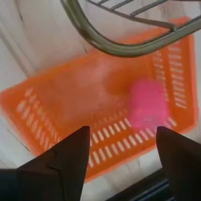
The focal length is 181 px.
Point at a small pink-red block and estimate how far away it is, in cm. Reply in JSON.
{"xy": [149, 104], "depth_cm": 19.4}
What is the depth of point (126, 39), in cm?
18.9
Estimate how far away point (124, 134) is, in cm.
19.7
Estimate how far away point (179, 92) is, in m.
0.189
